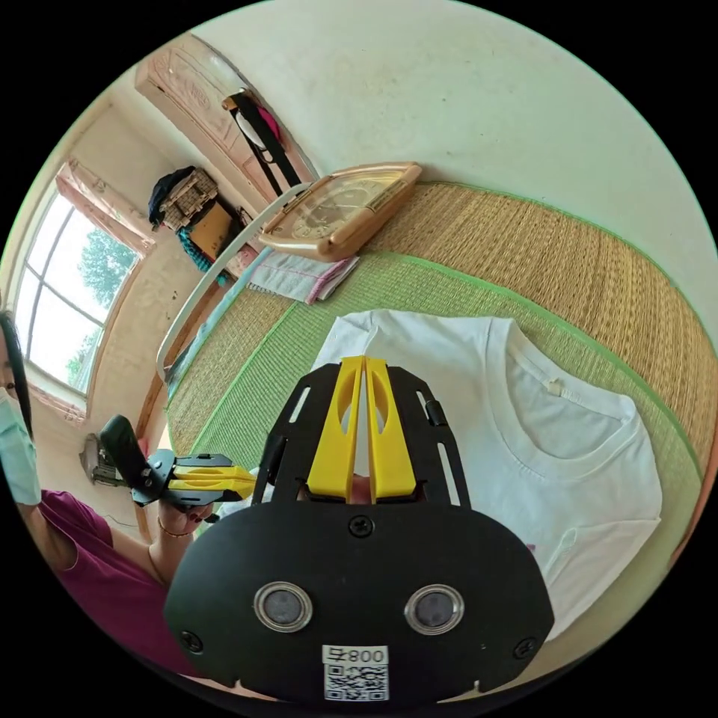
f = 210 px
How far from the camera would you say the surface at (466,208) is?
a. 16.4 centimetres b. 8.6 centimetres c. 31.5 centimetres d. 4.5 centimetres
c.
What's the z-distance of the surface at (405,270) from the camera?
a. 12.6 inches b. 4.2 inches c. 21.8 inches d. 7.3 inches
a.
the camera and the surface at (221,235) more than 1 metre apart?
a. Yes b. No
a.
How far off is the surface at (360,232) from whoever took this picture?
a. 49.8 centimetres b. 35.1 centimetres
b.
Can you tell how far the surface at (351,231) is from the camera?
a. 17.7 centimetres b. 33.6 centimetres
b.
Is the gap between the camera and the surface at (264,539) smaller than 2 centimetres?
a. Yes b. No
b.
